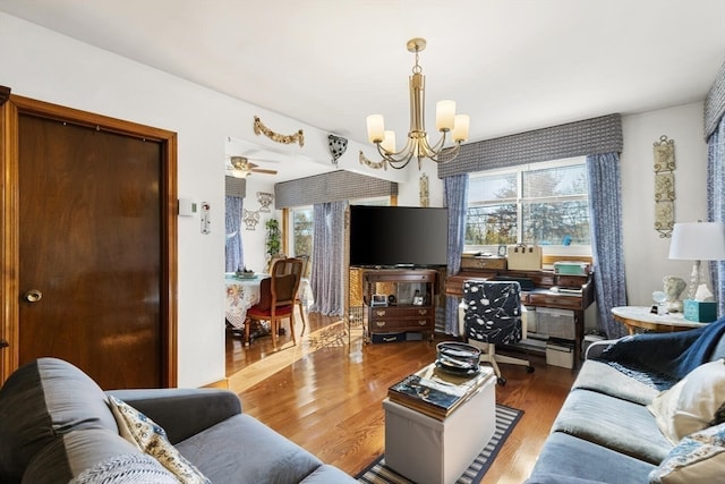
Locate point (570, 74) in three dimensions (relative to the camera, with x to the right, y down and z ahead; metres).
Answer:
(1.50, -1.21, 2.42)

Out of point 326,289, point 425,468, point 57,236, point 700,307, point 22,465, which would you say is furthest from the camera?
point 326,289

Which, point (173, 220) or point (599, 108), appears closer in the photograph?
point (173, 220)

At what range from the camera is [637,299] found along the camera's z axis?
3.21m

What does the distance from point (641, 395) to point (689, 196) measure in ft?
7.35

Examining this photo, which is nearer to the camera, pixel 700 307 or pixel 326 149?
pixel 700 307

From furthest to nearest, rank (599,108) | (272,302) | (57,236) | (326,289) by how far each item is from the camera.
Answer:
(326,289)
(272,302)
(599,108)
(57,236)

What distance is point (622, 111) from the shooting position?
3148 millimetres

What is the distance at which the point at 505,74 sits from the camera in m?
2.41

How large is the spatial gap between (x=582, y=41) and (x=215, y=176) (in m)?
2.66

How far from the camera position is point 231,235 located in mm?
6234

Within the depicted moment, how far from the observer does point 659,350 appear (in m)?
2.02

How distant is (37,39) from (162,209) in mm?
1106

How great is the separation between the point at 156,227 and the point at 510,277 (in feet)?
11.2

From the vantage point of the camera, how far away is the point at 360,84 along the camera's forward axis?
2.55m

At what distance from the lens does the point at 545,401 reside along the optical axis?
8.53 feet

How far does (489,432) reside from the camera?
6.77 feet

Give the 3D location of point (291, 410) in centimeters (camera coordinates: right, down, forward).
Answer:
(-52, 124, 247)

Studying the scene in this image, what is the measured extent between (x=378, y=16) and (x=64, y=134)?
1.97m

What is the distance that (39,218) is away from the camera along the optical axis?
192 cm

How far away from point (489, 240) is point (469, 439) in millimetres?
2770

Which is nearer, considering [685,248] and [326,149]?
[685,248]

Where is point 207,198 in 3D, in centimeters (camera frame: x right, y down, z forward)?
(-121, -34, 262)
